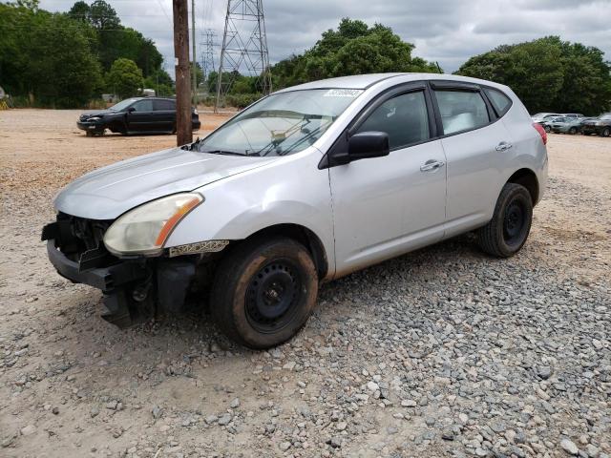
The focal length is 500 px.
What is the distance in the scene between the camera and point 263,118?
399cm

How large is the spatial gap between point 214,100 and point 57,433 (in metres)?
50.5

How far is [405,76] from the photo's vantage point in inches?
157

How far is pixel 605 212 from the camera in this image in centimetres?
703

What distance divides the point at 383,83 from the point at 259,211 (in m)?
1.60

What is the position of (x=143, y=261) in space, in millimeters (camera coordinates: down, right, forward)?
(180, -882, 2699)

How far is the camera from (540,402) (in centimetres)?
271

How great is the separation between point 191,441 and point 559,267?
379 centimetres

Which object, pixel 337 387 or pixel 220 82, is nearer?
pixel 337 387

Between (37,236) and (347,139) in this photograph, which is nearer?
(347,139)

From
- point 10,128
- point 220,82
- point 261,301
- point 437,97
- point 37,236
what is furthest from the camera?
point 220,82

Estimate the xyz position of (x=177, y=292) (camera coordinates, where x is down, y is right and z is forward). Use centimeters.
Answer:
(35, -70, 271)

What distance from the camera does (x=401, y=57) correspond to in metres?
36.3

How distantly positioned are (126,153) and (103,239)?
11294mm

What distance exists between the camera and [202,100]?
55875 millimetres

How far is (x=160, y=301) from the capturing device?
276 cm

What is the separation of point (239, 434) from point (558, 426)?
1623 mm

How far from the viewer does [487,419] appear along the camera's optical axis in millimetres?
2574

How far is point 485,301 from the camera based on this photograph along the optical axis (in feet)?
12.9

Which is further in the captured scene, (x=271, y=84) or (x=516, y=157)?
(x=271, y=84)

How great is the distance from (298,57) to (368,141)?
156ft

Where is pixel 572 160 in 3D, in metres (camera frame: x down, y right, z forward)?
(-1.99, 7.78, 14.44)

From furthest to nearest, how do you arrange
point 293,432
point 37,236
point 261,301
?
point 37,236 → point 261,301 → point 293,432
